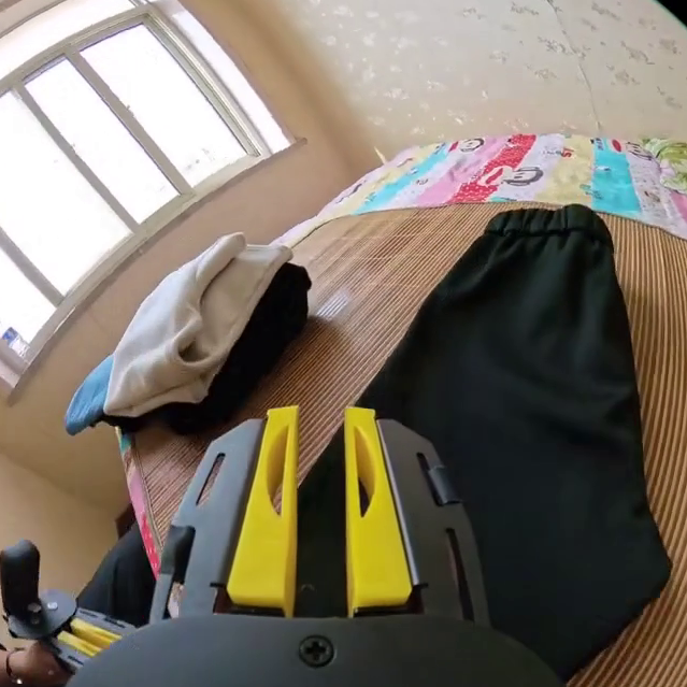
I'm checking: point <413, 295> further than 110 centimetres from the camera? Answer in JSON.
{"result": false}
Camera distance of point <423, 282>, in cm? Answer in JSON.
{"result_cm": 52.1}
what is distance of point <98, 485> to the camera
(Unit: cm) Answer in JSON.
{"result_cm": 118.8}
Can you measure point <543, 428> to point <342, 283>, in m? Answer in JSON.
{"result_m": 0.490}
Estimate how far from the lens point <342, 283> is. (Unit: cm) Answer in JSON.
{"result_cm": 64.4}
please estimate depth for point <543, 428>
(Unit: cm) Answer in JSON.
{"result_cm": 23.4}
